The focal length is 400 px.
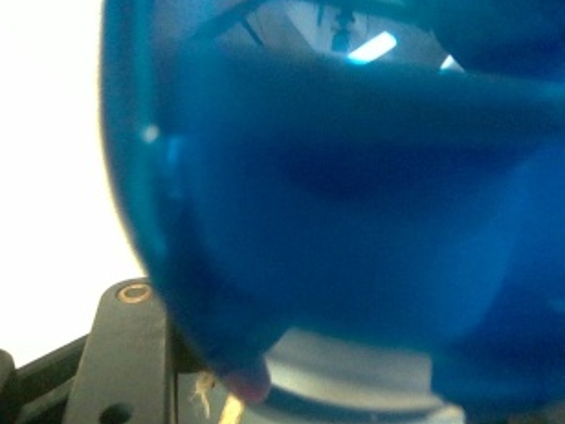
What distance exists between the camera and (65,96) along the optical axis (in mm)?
207

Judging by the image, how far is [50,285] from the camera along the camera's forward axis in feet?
0.575

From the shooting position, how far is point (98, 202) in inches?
7.43

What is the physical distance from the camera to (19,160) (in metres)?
0.194

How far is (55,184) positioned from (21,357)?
0.264 ft

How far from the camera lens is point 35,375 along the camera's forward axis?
62 mm

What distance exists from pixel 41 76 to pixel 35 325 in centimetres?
13.3

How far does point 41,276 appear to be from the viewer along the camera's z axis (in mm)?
176

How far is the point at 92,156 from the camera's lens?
0.196 meters

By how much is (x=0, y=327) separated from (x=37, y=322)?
0.016 metres

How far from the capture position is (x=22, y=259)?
7.02 inches

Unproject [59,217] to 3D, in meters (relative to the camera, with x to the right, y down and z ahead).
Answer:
(-0.107, 0.003, 0.186)

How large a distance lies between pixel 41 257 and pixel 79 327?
0.126ft

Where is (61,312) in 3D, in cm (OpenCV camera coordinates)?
(-9.8, 4.5, 17.1)

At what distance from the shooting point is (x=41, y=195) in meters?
0.189

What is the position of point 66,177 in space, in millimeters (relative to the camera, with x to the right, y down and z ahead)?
(-107, -17, 193)
